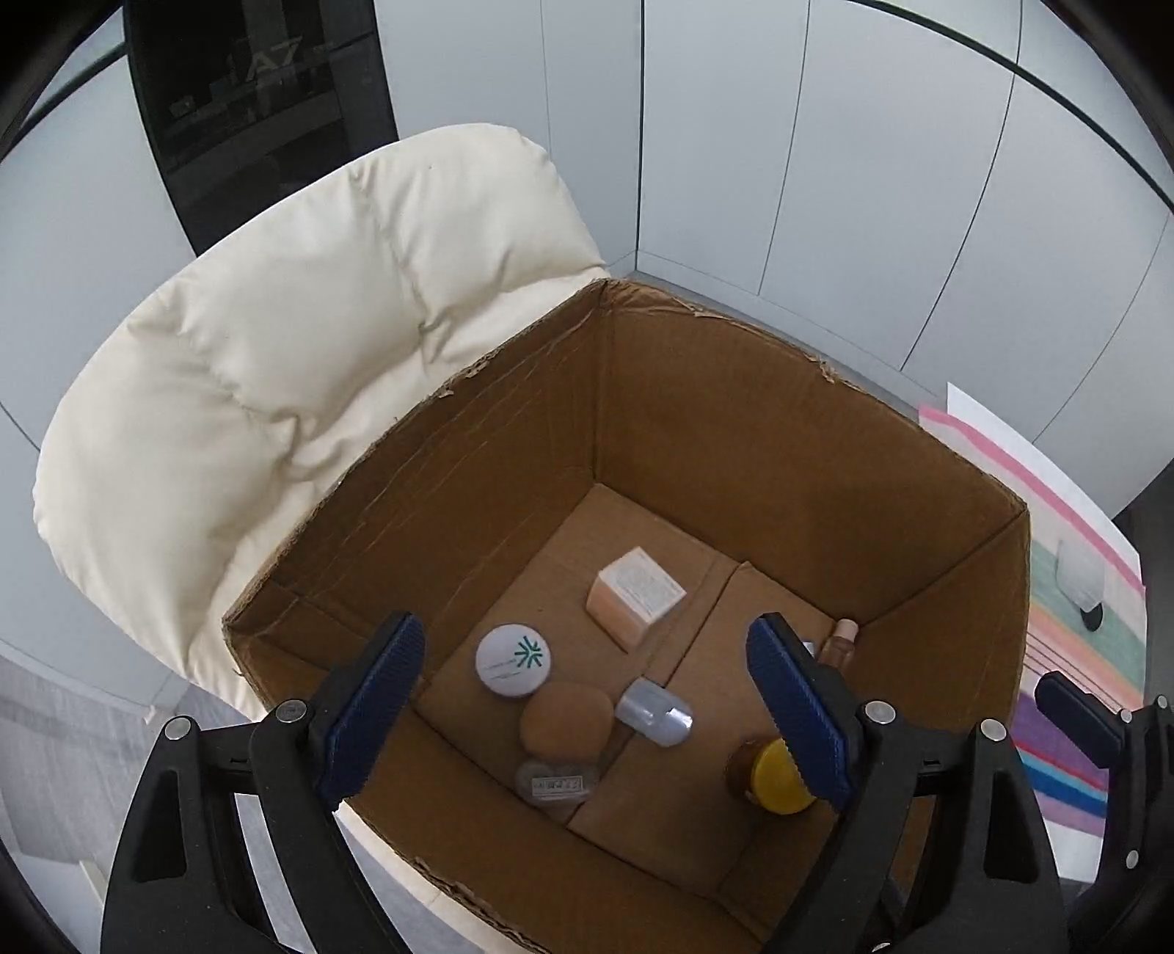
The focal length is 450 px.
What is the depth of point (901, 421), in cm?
20.3
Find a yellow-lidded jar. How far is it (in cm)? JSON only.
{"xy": [778, 775], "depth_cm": 23.1}
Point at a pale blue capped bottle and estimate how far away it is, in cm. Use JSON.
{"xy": [655, 710], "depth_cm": 29.9}
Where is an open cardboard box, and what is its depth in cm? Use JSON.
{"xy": [734, 412], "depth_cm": 27.4}
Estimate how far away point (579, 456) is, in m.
0.374
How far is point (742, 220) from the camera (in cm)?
107.1
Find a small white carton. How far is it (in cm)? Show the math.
Pixel: (635, 599)
Endpoints: (603, 568), (655, 621)
Span in the image = sqrt((655 - 603)^2 + (621 - 568)^2) = 74 px
Actual span: about 5.1 cm
Depth = focal length * actual span / span in the image = 450 * 5.1 / 74 = 31.0 cm
